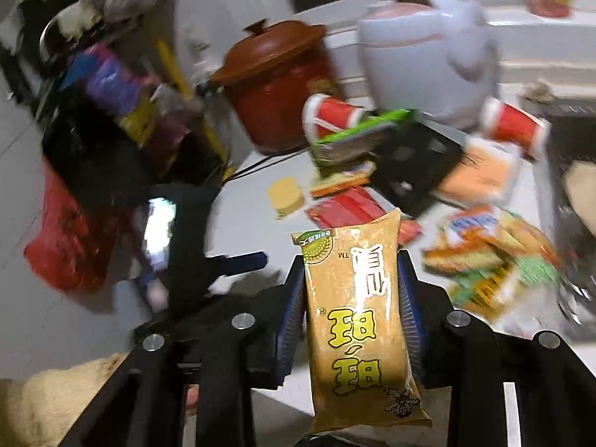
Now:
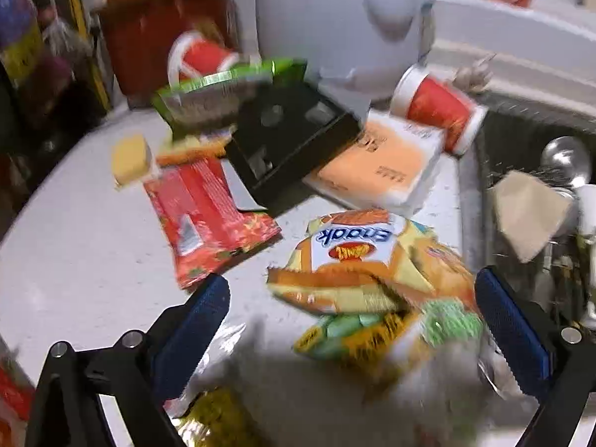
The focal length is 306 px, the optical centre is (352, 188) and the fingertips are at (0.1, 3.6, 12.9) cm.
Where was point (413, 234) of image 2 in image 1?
[509, 219]
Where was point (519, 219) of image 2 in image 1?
[589, 203]
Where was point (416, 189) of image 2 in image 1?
[506, 189]
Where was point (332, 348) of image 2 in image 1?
[466, 292]
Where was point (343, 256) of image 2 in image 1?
[467, 235]
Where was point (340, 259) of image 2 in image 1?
[465, 238]
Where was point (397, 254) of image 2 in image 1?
[500, 230]
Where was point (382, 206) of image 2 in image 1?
[485, 202]
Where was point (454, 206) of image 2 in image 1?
[534, 197]
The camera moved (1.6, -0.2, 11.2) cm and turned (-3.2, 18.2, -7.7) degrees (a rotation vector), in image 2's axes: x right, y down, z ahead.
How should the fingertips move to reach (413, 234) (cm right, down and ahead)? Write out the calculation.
In image 1: (509, 219)
Lens distortion: too large to triangulate
Estimated depth ≈ 17.9 cm
Right of the camera ≈ 3.7 cm
Down from the camera ≈ 2.8 cm
Offset = (right, down, depth) - fingertips = (3.7, 2.8, 17.9) - (0.1, 3.6, 12.9) = (3.6, -0.8, 5.0) cm
Between the fingers? no
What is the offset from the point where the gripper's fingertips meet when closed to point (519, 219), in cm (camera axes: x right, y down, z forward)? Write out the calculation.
In image 1: (589, 203)
Lens distortion: too large to triangulate
Estimated depth ≈ 28.9 cm
Right of the camera ≈ 17.7 cm
Down from the camera ≈ 3.2 cm
Offset = (right, down, depth) - fingertips = (17.7, 3.2, 28.9) - (0.1, 3.6, 12.9) = (17.6, -0.4, 16.0) cm
Between the fingers? no
